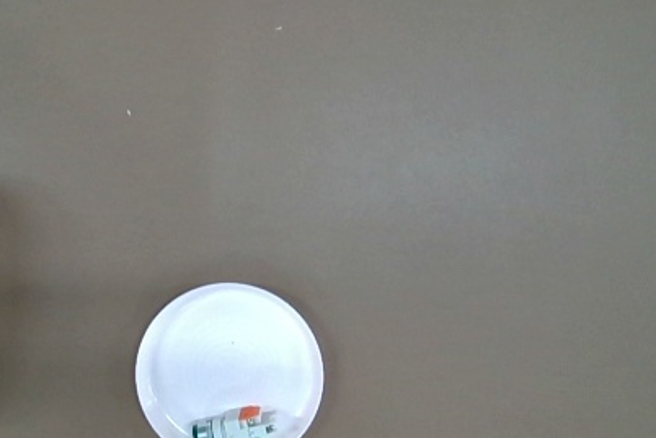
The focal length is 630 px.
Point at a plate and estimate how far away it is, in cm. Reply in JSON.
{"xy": [227, 347], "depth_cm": 62.7}
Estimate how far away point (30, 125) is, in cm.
62.7
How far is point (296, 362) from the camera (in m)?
0.625
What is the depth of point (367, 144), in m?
0.614
